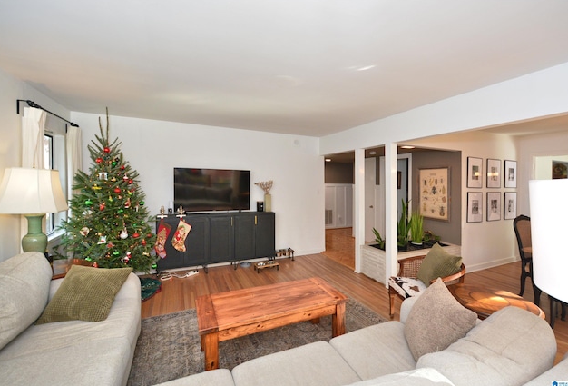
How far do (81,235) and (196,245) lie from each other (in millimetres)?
1553

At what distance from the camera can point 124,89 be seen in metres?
2.76

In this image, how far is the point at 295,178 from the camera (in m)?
5.35

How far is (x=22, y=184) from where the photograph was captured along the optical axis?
7.01ft

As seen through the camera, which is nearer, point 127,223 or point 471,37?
point 471,37

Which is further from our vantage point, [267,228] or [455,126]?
[267,228]

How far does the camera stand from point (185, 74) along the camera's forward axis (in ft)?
7.72

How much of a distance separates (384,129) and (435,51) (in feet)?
6.25

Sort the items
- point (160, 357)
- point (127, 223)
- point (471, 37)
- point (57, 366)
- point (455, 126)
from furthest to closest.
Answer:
point (127, 223) > point (455, 126) > point (160, 357) > point (471, 37) > point (57, 366)

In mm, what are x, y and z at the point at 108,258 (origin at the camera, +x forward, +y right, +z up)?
(3199, -2226, -828)

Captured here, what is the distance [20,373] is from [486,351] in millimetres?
2292

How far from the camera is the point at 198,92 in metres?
2.82

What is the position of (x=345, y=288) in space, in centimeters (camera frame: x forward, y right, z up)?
(365, 89, -138)

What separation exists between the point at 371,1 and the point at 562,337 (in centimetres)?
355

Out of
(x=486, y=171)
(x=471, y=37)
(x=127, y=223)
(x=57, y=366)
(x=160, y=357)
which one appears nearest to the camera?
(x=57, y=366)

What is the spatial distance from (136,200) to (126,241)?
57cm

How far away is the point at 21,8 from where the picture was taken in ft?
4.87

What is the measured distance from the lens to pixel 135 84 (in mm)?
2606

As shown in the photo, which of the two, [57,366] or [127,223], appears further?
[127,223]

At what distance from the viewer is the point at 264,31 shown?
1.68 m

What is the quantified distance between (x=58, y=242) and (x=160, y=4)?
3.38 m

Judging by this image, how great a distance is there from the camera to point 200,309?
2107 mm

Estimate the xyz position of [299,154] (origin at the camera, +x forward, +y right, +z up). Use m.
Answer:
(5.38, 0.34, 0.81)
